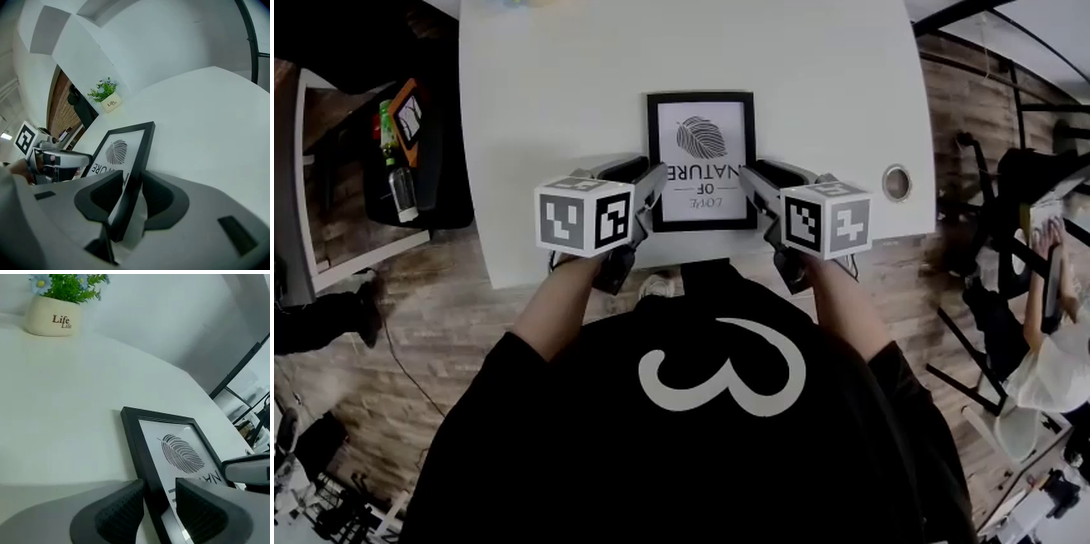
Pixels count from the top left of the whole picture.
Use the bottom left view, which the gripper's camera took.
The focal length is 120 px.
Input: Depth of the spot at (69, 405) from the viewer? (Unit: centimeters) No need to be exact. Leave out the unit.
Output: 14
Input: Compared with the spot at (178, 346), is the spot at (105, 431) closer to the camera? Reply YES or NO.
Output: YES.
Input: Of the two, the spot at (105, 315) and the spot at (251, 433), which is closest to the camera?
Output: spot at (105, 315)
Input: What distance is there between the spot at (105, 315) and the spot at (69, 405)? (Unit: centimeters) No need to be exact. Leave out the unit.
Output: 53
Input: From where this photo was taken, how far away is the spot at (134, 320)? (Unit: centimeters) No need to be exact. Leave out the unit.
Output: 53
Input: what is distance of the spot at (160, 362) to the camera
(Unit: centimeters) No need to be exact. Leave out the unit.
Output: 48
